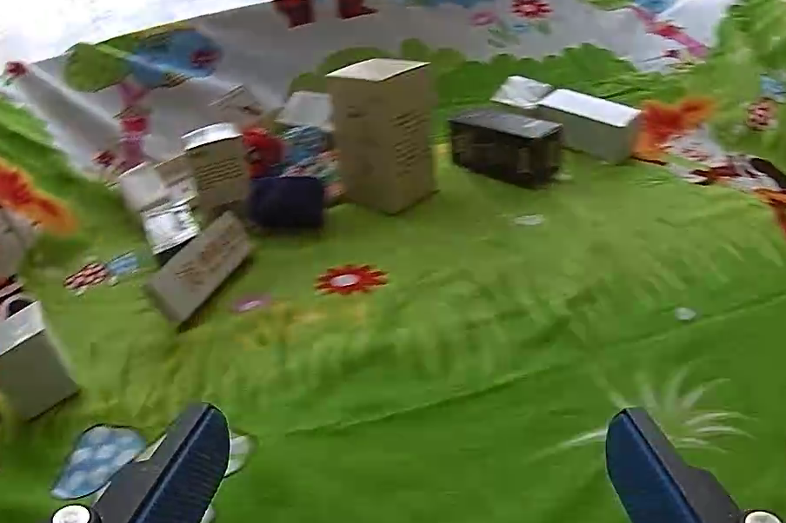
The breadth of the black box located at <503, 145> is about 51 mm.
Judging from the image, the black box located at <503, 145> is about 88 mm long.
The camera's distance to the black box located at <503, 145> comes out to 386 mm.
